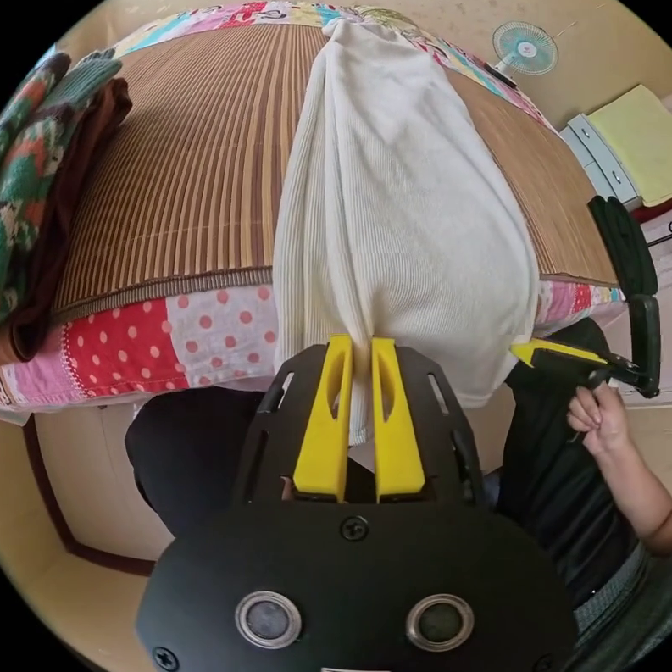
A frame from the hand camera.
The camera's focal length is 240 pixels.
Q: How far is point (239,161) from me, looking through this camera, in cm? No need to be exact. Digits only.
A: 19
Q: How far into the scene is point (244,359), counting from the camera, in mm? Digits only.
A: 186
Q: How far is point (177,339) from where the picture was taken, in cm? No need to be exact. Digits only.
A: 16
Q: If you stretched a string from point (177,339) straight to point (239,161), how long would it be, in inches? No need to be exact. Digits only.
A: 7
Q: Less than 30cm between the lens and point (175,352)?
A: Yes.
